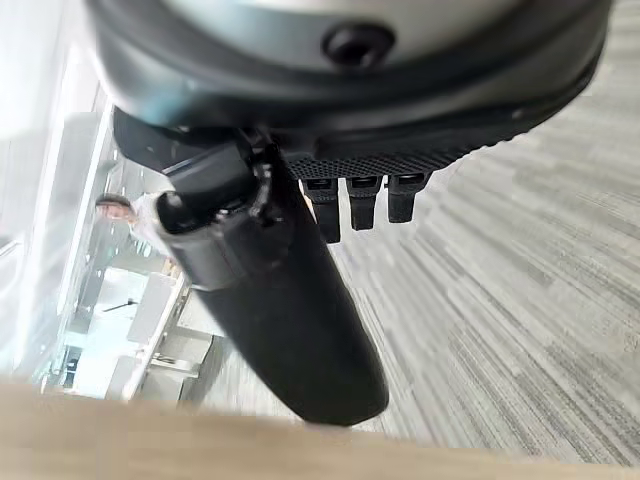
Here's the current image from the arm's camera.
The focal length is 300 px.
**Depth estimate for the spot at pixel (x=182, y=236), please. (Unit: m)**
approx. 0.063 m

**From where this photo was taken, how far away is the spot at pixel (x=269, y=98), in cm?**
approx. 5.1 cm

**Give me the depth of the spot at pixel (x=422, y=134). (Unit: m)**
approx. 0.061 m

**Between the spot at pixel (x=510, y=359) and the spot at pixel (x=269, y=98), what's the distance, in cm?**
approx. 93.6 cm

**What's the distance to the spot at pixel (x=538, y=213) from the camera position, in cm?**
approx. 83.4 cm

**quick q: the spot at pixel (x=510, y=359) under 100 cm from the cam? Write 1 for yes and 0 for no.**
1

